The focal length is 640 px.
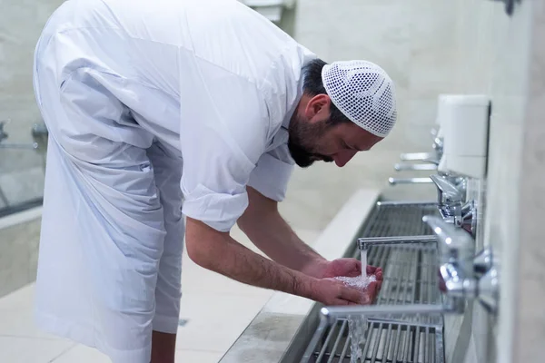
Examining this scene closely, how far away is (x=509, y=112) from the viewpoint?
30.1 inches

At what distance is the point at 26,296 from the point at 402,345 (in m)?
1.88

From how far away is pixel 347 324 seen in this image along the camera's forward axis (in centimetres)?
167

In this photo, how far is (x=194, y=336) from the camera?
7.90 ft

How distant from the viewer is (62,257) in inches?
62.6

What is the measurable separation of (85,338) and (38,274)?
21cm

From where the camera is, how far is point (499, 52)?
3.21 ft

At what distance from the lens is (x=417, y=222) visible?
2865mm

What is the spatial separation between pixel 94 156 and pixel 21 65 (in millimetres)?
2225

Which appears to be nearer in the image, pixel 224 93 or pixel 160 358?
pixel 224 93

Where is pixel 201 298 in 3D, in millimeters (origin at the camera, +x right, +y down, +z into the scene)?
(-319, 522, 2846)

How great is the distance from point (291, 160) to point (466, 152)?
2.07ft

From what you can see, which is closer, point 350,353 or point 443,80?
point 350,353

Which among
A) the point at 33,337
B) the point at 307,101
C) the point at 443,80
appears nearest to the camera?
the point at 307,101

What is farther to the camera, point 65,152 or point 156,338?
point 156,338

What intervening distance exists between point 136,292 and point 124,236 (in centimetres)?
14

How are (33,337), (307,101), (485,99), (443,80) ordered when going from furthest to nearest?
(443,80), (33,337), (307,101), (485,99)

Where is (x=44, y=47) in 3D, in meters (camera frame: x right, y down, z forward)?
(-0.56, -0.33, 1.55)

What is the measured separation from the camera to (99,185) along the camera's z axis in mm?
1524

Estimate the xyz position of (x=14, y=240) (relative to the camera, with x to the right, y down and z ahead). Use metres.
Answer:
(-1.16, 0.26, 2.85)

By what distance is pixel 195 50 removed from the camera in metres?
1.36

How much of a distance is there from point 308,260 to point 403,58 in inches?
90.7

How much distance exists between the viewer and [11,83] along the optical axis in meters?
3.38
